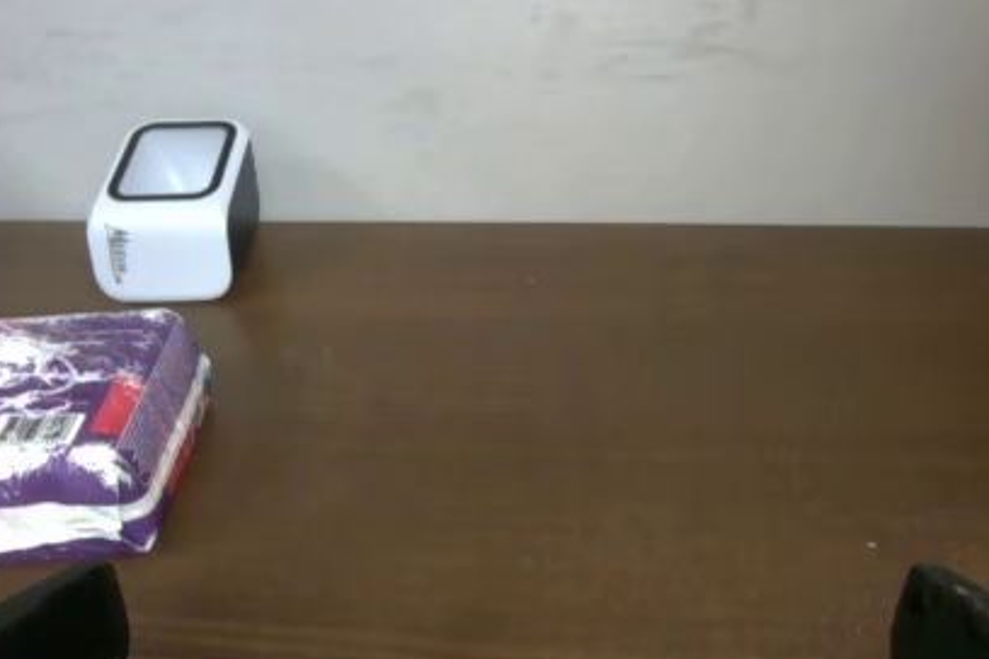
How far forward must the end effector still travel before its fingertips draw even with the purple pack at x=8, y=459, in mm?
Around 176 millimeters forward.

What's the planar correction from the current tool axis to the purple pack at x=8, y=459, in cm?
Move the gripper 19.1 centimeters left and 10.3 centimeters down.

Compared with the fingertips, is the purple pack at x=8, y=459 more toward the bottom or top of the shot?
The purple pack at x=8, y=459 is nearer the top of the shot than the fingertips.

